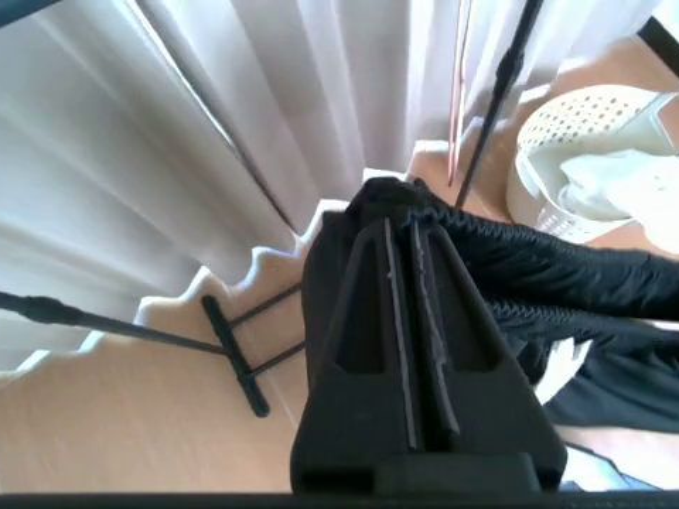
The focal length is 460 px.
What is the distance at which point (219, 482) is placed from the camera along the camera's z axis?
1324 millimetres

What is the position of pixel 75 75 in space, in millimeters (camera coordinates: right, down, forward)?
(-376, -256, 676)

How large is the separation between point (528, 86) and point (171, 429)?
153.1 centimetres

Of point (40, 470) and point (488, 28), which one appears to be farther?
point (40, 470)

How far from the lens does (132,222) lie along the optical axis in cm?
107.7

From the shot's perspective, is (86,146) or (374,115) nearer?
(86,146)

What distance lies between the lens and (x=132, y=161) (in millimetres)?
886

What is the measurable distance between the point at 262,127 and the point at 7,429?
1262 millimetres

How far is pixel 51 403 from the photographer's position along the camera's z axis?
4.815ft

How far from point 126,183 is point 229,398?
2.462 ft

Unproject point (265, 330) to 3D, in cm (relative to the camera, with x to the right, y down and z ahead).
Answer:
(-22.8, 23.5, 144.6)

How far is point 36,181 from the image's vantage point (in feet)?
2.652

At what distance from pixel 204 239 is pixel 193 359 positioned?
0.424 metres

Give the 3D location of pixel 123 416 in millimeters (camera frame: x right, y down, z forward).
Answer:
(-652, 492, 1425)

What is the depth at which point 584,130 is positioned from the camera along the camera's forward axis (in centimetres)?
135.0

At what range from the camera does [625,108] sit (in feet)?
4.002

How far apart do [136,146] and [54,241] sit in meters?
0.272

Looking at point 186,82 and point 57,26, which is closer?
point 57,26

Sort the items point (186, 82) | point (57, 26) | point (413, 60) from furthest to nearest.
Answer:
point (413, 60) > point (186, 82) > point (57, 26)

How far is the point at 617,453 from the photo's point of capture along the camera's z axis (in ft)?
3.976

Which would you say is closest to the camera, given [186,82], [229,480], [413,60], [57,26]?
[57,26]

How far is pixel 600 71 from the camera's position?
1.551m

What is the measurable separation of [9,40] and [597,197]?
1279 millimetres
